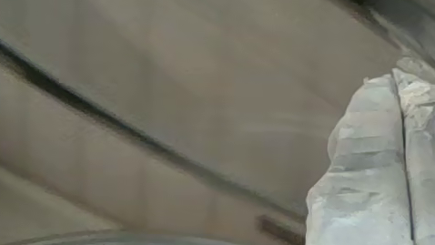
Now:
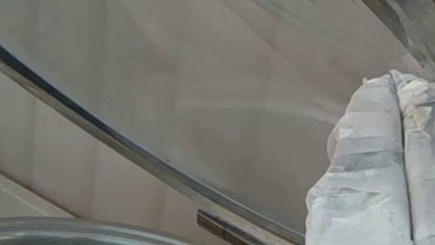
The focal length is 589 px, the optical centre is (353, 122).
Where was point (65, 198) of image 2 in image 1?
[119, 215]
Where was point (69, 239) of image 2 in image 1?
out of view
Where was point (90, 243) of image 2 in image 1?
out of view
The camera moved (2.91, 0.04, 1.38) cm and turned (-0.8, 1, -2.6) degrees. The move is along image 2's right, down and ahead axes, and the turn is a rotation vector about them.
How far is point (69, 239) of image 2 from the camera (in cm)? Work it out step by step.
In image 1: out of view, so can't triangulate
Depth ≈ 33.3 cm
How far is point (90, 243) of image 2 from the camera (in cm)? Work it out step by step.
In image 1: out of view, so can't triangulate
Depth ≈ 33.8 cm
